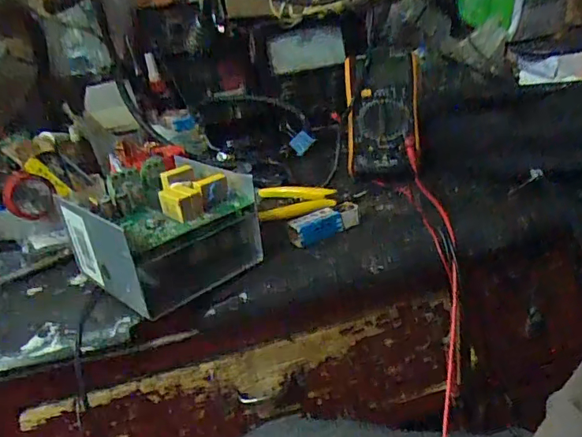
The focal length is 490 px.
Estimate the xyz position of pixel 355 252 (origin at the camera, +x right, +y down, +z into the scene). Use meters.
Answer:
(0.058, 0.031, 0.435)

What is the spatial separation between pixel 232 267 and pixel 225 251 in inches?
0.61

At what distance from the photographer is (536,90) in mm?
485

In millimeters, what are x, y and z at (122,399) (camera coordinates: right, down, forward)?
(-139, 151, 413)

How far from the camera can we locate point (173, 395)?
0.421 m

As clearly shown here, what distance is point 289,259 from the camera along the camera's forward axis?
1.388 feet

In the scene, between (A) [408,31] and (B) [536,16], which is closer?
(B) [536,16]

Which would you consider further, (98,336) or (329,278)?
(329,278)

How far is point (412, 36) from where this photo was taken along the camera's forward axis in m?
0.764

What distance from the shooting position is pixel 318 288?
423 millimetres

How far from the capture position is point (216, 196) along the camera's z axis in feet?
1.262

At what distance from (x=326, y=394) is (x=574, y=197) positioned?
0.322 meters

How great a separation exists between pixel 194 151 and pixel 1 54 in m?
0.334

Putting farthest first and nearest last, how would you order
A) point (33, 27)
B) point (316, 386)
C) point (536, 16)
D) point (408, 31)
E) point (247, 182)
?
point (33, 27) > point (408, 31) > point (536, 16) > point (316, 386) > point (247, 182)

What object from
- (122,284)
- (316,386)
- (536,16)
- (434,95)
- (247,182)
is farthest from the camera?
(536,16)

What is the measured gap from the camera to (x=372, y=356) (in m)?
0.455

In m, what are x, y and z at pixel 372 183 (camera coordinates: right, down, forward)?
(0.089, -0.038, 0.526)

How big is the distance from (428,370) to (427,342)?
0.033 meters

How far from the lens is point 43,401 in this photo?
0.401 metres

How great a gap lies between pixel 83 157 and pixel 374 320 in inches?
20.78

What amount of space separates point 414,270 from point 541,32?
453 millimetres

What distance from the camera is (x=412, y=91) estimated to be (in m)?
0.567
